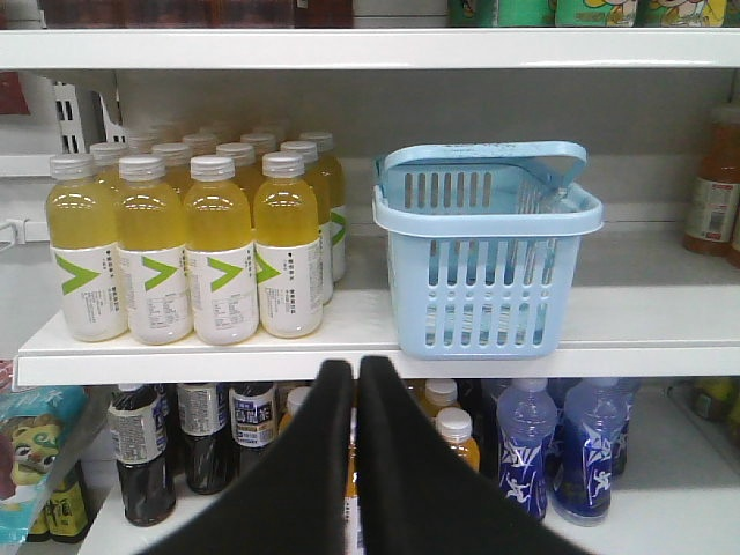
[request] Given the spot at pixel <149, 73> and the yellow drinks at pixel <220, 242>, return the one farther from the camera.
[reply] spot at pixel <149, 73>
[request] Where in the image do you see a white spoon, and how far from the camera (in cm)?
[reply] no white spoon in this image
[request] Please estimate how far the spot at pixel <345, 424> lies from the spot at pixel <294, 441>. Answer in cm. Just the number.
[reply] 0.9
